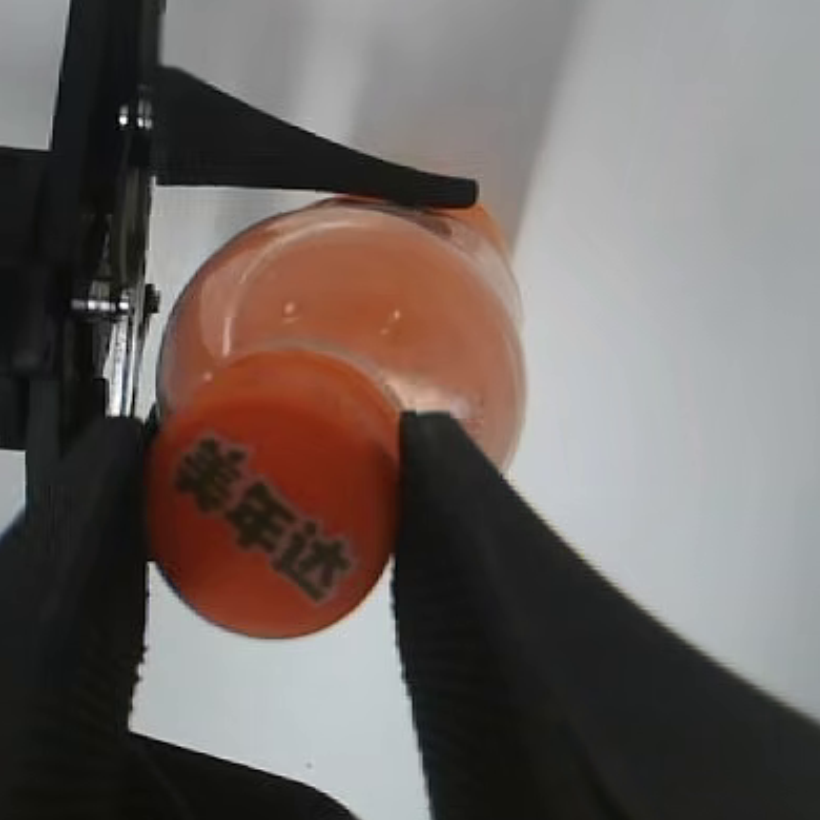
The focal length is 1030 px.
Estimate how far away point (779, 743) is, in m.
0.061
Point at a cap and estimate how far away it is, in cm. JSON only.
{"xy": [274, 469], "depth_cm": 11.4}
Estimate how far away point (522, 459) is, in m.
0.352
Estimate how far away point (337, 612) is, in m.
0.114
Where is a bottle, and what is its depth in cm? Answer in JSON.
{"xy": [354, 312], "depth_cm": 15.1}
